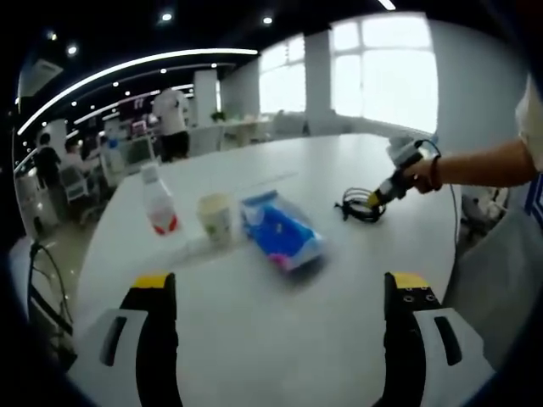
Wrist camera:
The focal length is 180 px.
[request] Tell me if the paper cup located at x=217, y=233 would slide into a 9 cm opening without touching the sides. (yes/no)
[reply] yes
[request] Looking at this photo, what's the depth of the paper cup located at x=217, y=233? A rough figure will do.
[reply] About 30 cm.
